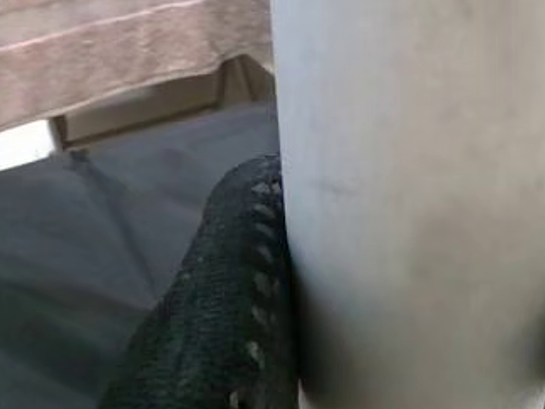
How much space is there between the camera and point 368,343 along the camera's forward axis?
2.87 inches

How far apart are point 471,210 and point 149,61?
0.72 meters

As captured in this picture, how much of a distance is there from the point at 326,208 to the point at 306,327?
18 mm

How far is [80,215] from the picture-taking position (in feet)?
1.13

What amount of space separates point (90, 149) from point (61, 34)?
13.84 inches

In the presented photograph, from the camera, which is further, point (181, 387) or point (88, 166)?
point (88, 166)

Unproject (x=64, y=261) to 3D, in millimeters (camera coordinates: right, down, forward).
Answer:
(-91, 25, 318)

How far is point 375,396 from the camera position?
0.08 m

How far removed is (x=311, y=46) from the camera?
61 mm

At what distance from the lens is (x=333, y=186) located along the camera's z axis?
0.215ft

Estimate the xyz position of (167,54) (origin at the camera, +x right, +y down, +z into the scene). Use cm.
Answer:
(-11.2, -16.3, 75.7)

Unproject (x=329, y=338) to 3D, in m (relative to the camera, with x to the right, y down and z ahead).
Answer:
(0.006, 0.015, 0.076)

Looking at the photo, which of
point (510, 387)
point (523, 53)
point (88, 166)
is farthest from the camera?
point (88, 166)

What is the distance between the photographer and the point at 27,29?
68.7 centimetres

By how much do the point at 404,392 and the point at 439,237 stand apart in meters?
0.02

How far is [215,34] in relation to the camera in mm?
763

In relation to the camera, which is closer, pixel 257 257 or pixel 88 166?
pixel 257 257

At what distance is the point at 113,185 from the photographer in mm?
367

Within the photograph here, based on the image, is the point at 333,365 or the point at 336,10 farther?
the point at 333,365

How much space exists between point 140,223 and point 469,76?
0.30 meters

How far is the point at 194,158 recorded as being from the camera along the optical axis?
38.8 cm

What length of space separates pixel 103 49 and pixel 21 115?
4.25 inches

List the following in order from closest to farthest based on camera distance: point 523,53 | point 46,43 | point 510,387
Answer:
point 523,53, point 510,387, point 46,43
